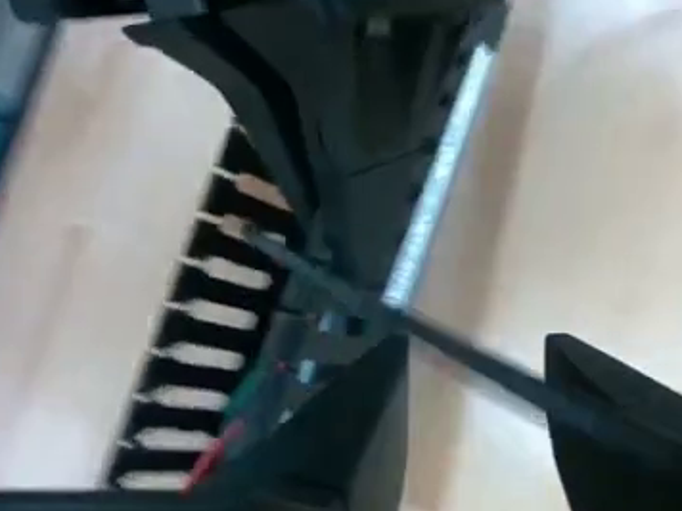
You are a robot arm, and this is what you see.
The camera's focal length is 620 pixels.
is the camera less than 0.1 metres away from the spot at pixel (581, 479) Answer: yes
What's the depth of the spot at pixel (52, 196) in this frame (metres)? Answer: 0.354 metres
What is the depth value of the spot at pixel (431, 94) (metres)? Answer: 0.152 metres
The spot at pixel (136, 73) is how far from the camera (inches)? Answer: 13.6 inches
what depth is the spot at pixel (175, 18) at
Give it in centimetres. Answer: 13.2 centimetres
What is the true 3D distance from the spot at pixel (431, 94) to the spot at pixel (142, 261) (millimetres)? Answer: 190 millimetres
